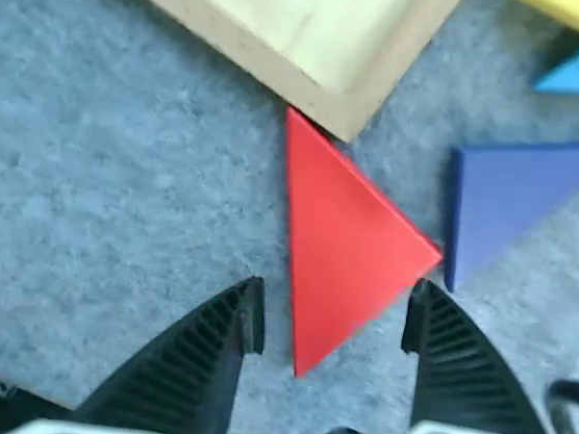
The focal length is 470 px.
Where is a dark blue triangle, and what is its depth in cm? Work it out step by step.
Location: (510, 198)
Edge pixels: (474, 145), (535, 222)
Size in pixels = √((535 − 474)² + (222 − 145)²) = 98 px
True size ≈ 3.3 cm
Depth = focal length × true size ÷ size in pixels = 470 × 3.3 ÷ 98 = 15.8 cm
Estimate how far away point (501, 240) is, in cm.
15.4
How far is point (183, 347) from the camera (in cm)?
9.7
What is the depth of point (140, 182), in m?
0.159
